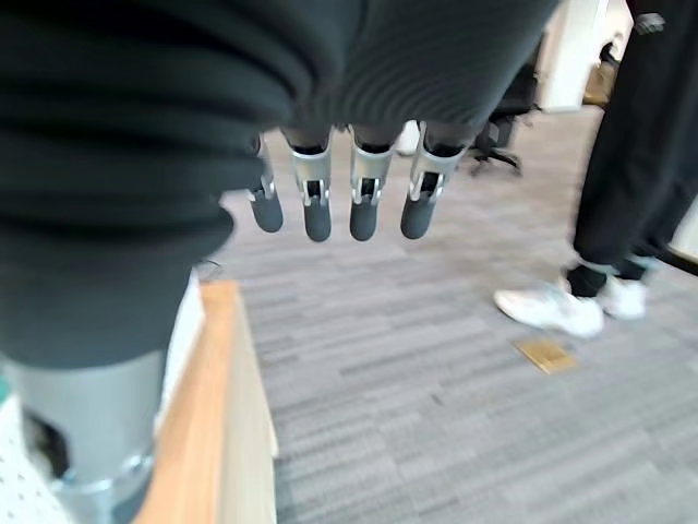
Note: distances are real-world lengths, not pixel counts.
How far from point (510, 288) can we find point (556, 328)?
0.23 metres

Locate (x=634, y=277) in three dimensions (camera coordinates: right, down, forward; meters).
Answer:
(0.995, -0.003, 1.137)

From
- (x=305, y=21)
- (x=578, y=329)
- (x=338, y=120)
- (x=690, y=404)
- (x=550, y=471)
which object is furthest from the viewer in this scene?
(x=578, y=329)

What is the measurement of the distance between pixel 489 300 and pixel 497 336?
189 mm

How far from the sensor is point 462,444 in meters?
0.79

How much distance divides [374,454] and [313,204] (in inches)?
29.34

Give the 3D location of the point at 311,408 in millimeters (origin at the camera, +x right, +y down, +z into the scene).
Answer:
(-54, 333, 883)

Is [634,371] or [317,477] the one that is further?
[634,371]

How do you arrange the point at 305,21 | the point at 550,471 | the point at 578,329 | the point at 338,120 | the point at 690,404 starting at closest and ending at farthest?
1. the point at 305,21
2. the point at 338,120
3. the point at 550,471
4. the point at 690,404
5. the point at 578,329

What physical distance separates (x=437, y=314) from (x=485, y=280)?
309 millimetres

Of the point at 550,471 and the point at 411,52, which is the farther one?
the point at 550,471

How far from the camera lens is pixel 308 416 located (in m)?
0.86

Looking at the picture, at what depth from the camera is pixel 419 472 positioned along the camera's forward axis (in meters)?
0.74

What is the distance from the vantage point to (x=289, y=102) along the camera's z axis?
62 millimetres

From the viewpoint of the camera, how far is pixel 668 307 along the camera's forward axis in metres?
1.18

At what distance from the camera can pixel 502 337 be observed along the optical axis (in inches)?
42.69

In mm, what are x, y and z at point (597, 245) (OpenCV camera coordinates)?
(785, -100, 1026)

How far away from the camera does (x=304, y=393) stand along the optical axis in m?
0.92

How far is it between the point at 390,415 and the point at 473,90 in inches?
34.63

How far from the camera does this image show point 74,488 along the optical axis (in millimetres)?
79

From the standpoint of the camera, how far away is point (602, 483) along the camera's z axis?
0.70m

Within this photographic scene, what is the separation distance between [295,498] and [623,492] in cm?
66.1

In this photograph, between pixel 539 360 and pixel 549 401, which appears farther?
pixel 539 360
